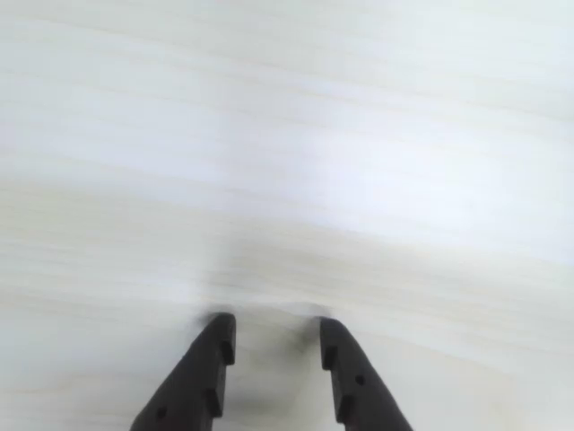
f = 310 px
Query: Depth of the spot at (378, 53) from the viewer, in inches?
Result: Roughly 4.8 inches from the viewpoint.
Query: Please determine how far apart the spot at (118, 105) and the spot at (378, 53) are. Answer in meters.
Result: Close to 0.102 meters.
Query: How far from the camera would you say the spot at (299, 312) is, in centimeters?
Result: It's 12.4 centimeters away.
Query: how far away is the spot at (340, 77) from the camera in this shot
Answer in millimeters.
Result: The spot at (340, 77) sits about 121 millimeters away.
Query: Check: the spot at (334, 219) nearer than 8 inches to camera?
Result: yes
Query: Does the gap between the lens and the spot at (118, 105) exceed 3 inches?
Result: yes
